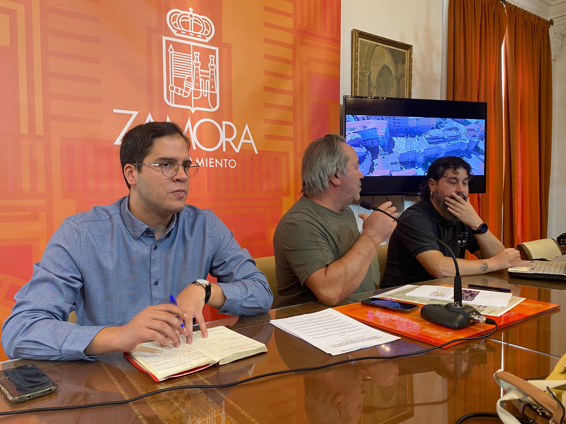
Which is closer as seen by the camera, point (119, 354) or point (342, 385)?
point (342, 385)

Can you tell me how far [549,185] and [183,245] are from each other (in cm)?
517

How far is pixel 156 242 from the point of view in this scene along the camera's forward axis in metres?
1.35

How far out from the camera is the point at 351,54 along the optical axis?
3.23 meters

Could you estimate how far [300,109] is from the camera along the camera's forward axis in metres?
2.88

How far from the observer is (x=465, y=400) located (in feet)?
2.31

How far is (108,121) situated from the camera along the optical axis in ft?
7.06

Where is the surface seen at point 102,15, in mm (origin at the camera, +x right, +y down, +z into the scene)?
(-947, -1032, 2104)

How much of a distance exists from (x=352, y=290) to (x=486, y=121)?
287cm

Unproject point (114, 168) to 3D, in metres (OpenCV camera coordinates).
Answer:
(-0.92, -0.24, 2.18)

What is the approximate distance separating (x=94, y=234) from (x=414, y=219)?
1572 mm

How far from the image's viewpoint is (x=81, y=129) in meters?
2.07

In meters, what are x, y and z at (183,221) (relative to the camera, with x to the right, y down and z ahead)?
(-0.36, 0.04, 1.44)

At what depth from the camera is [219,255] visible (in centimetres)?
146

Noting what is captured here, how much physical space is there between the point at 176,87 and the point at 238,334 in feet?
5.92

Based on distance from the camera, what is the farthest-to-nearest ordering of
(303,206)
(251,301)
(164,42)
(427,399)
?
(164,42) → (303,206) → (251,301) → (427,399)

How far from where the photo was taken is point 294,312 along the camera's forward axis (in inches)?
49.0

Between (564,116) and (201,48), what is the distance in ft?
15.6

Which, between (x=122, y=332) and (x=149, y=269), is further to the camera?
(x=149, y=269)

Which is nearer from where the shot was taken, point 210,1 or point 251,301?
point 251,301

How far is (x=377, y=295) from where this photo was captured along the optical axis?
1422 mm

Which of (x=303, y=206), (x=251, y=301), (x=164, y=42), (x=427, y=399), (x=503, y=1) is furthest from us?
(x=503, y=1)

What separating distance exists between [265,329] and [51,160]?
155 cm
